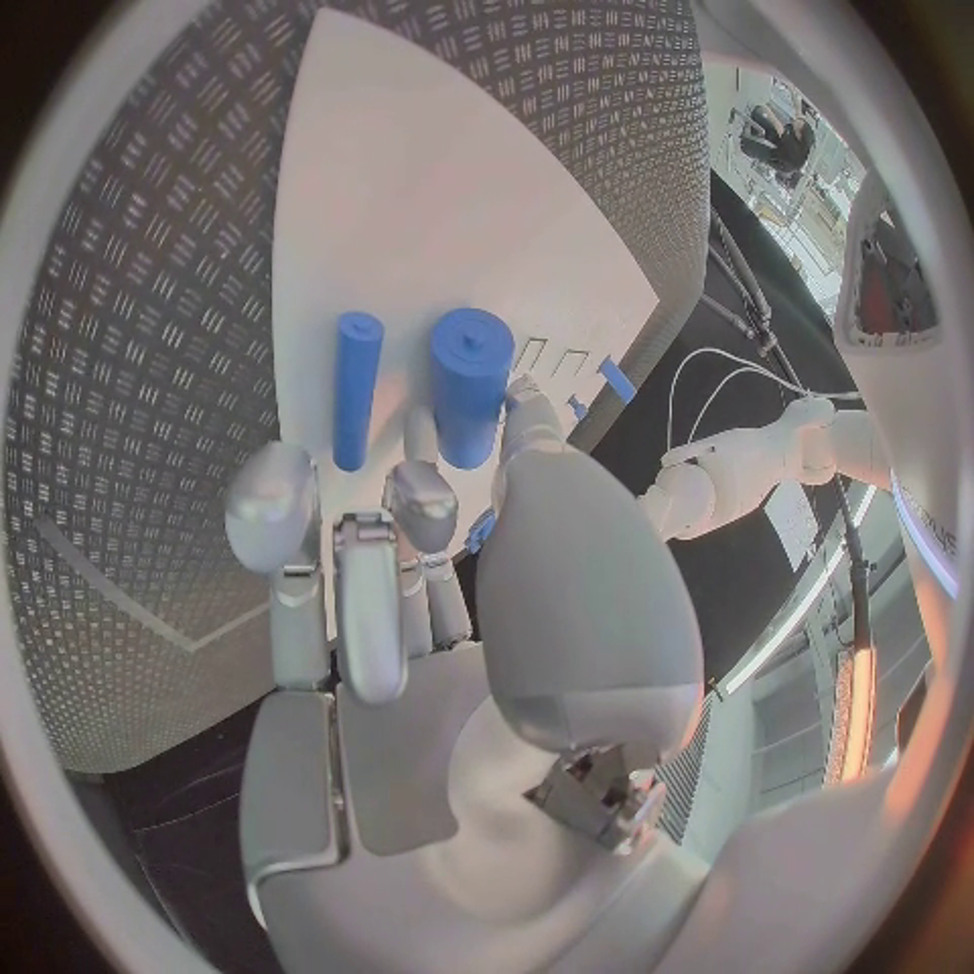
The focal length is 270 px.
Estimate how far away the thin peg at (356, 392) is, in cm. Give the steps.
Real size: about 4.9 cm
Edge pixels: (352, 472), (361, 314)
Size in pixels = sqrt((361 - 352)^2 + (472 - 314)^2) = 158 px
Depth = focal length * real size / size in pixels = 270 * 4.9 / 158 = 8.4 cm
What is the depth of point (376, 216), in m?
0.061
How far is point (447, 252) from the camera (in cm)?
8.4
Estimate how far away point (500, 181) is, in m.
0.074
